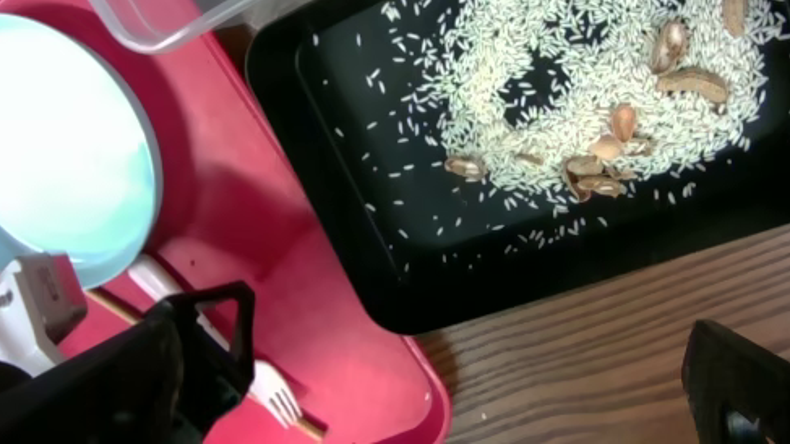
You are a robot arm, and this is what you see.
| the pale blue-green bowl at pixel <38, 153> L-R distance from jaws | 266 millimeters left |
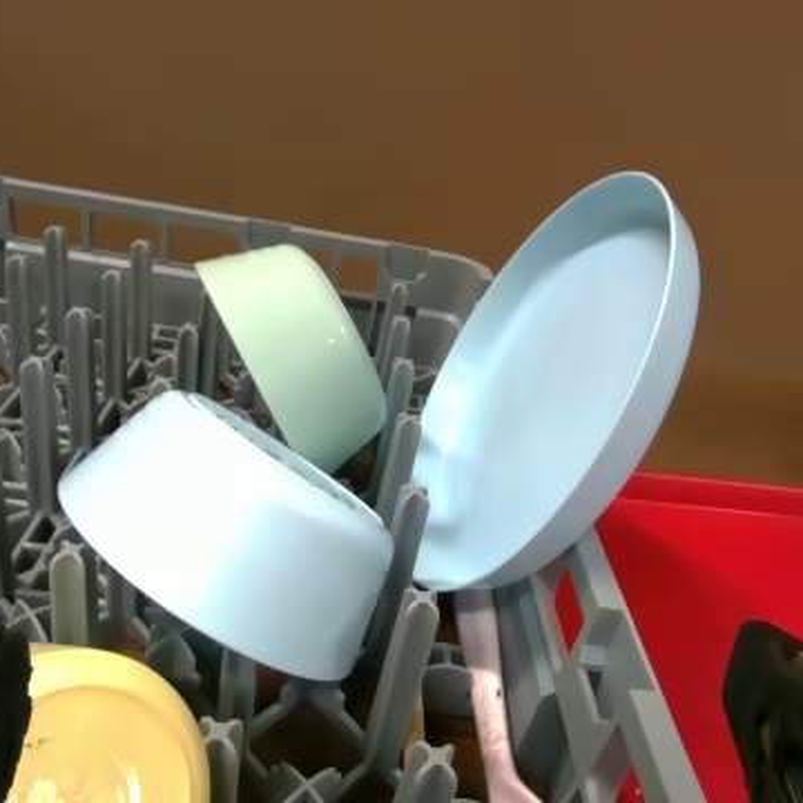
| the white plate at pixel <552, 391> L-R distance from jaws | 76 millimeters right |
